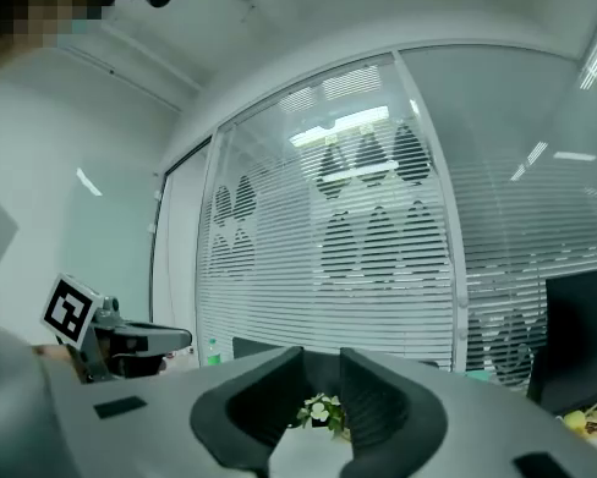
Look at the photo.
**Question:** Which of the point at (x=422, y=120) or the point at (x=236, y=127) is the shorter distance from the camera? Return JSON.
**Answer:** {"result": "point at (x=422, y=120)"}

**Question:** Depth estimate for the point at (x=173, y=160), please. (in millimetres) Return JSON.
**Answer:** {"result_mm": 1495}

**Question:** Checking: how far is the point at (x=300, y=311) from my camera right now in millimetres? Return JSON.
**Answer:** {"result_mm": 687}

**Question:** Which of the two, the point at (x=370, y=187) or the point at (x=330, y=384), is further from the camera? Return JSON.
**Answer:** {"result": "point at (x=370, y=187)"}

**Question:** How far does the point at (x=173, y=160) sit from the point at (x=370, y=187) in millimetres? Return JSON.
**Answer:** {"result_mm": 1728}

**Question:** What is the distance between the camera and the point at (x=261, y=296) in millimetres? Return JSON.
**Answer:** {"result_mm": 797}

